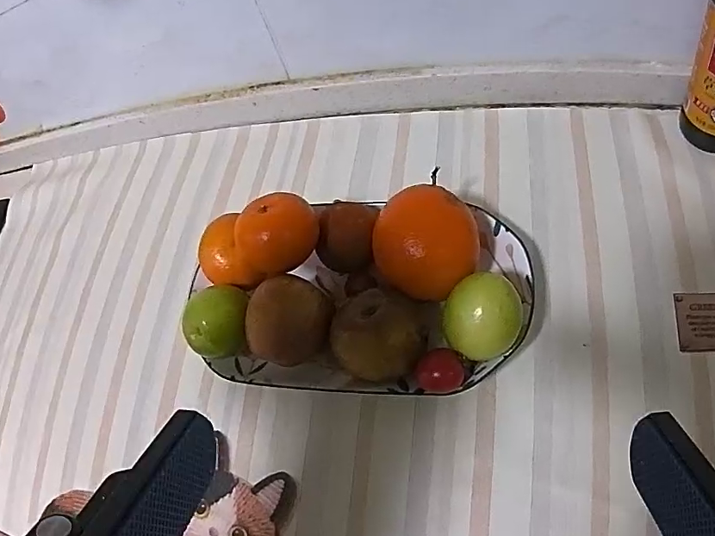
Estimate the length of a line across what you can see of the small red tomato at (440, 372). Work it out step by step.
True span ≈ 3.4 cm
Endpoints: (420, 391), (459, 356)
Apparent span = √((459 − 420)² + (391 − 356)²) = 52 px
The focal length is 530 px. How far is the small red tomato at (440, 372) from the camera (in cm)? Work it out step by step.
Distance = focal length × true span / apparent span = 530 × 3.4 / 52 = 34.7 cm
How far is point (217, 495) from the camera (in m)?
0.355
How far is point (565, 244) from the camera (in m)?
0.415
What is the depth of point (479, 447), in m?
0.349
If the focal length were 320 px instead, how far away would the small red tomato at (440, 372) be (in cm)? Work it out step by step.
Distance = focal length × true span / apparent span = 320 × 3.4 / 52 = 20.9 cm
